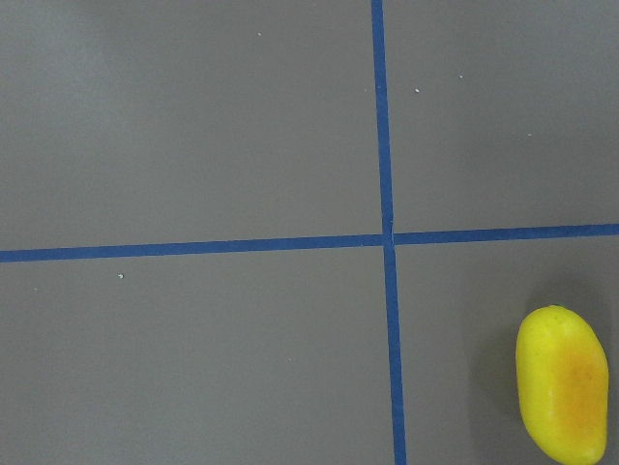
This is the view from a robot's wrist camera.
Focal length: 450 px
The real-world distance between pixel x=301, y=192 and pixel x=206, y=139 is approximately 4 in.
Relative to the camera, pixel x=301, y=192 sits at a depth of 15 in.
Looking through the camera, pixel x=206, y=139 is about 15 in away.
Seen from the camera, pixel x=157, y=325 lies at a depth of 15 in.
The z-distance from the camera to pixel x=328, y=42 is 15 in.
